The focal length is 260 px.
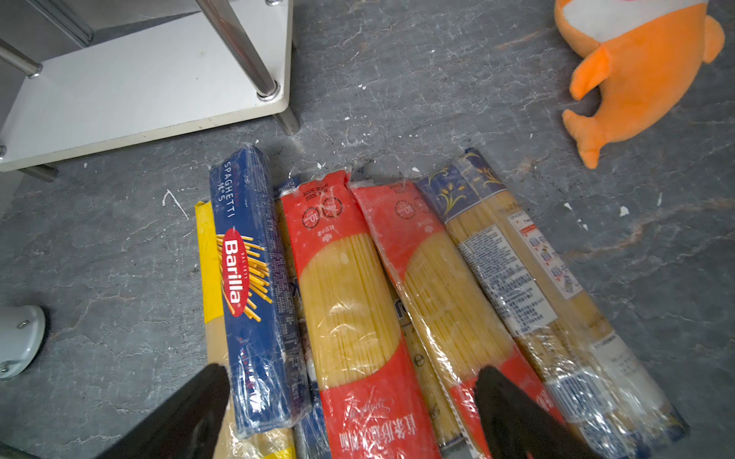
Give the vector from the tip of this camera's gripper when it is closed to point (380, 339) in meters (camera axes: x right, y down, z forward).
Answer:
(0.025, 0.034, 0.117)

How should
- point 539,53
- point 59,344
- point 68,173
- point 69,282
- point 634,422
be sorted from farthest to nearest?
point 68,173 → point 69,282 → point 59,344 → point 539,53 → point 634,422

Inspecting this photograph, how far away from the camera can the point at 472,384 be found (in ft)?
0.648

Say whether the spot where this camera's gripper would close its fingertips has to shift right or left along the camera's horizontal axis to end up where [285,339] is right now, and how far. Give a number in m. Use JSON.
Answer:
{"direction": "left", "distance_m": 0.058}

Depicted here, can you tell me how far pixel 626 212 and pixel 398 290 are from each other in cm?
24.2

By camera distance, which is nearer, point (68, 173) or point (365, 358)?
point (365, 358)

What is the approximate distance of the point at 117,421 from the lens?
30.1 centimetres

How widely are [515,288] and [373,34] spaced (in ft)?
1.270

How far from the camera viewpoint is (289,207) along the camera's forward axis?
10.91 inches

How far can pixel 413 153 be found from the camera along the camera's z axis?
32.2cm

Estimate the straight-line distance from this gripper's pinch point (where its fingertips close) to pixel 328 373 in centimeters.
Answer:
13.8

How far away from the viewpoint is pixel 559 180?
27.7 cm

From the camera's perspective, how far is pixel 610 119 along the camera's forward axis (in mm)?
256

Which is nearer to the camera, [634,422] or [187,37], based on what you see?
[634,422]

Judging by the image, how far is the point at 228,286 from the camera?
0.248 metres

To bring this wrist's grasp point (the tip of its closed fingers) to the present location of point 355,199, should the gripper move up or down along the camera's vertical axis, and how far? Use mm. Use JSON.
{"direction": "up", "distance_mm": 79}

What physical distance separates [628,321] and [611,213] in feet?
0.317

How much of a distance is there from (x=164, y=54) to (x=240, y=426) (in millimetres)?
471

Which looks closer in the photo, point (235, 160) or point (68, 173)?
point (235, 160)

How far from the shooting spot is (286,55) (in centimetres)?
33.4

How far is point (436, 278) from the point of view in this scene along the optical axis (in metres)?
0.227

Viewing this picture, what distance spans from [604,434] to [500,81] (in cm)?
34.5

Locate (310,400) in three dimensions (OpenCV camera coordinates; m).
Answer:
(-0.036, 0.142, 0.228)

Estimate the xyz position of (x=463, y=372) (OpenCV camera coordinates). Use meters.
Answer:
(0.088, 0.106, 0.202)

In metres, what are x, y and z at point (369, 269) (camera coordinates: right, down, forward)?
(0.016, 0.035, 0.233)

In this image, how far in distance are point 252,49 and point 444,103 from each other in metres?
0.234

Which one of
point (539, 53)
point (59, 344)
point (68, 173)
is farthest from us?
point (68, 173)
